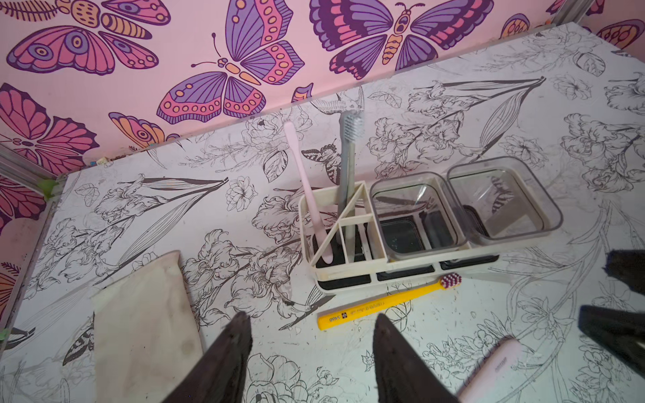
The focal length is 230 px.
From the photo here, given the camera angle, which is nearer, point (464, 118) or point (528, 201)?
point (528, 201)

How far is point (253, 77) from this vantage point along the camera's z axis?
1.457 feet

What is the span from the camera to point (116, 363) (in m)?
0.277

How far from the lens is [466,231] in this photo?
0.206m

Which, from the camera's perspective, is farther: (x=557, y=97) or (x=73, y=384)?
(x=557, y=97)

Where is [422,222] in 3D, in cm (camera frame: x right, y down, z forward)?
(14.9, 3.2, 30.5)

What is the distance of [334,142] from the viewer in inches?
16.20

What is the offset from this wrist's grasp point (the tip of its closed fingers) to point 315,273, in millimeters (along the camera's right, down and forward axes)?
(3, 13, 105)

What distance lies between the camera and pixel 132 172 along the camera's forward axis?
17.37 inches

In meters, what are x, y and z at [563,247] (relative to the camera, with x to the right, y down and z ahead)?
(0.315, 0.059, 0.282)

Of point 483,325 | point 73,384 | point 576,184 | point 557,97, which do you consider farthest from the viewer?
point 557,97

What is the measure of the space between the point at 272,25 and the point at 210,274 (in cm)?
39.1

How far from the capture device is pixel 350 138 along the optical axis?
0.614 ft

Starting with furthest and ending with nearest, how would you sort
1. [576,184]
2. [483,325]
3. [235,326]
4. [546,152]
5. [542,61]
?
[542,61], [546,152], [576,184], [483,325], [235,326]

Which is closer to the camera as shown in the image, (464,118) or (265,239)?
(265,239)

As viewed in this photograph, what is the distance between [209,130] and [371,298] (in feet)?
1.446

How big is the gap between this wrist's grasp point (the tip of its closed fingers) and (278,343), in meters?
0.216

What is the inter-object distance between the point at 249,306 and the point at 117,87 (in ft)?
1.378

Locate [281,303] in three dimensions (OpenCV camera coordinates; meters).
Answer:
(-0.040, 0.130, 0.294)

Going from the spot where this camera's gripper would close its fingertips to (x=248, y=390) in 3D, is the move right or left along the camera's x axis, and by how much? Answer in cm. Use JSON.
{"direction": "left", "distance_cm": 7.2}

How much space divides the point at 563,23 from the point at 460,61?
242 millimetres

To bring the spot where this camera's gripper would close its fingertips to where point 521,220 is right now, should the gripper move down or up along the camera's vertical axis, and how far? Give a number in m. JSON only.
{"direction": "up", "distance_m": 0.029}

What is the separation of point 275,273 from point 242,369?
0.765ft

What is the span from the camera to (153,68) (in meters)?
0.389

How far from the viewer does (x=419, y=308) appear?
0.271m

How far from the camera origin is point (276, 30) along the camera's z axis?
393 millimetres

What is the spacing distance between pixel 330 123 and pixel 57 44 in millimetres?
432
